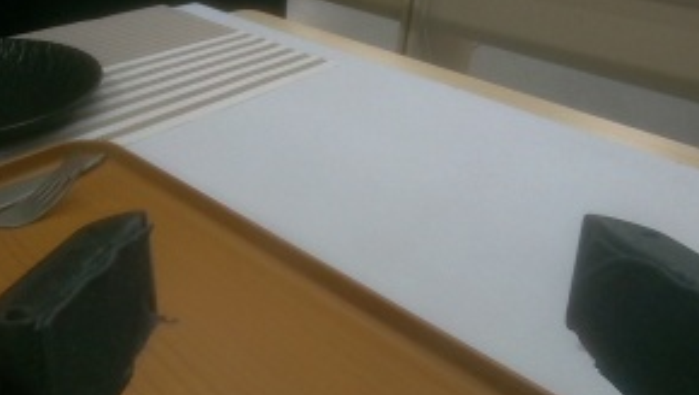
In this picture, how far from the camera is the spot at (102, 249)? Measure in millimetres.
Looking through the camera, the spot at (102, 249) is about 76 millimetres away.

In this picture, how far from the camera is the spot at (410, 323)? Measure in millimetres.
Looking through the camera, the spot at (410, 323) is about 248 millimetres away.

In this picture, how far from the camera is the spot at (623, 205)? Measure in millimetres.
Looking through the camera, the spot at (623, 205) is about 375 millimetres away.

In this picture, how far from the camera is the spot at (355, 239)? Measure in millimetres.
Looking through the camera, the spot at (355, 239) is about 313 millimetres away.

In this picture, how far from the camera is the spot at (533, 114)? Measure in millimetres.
Looking through the camera, the spot at (533, 114) is about 490 millimetres away.

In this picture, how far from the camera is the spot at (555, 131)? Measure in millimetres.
Looking through the camera, the spot at (555, 131) is about 464 millimetres away.

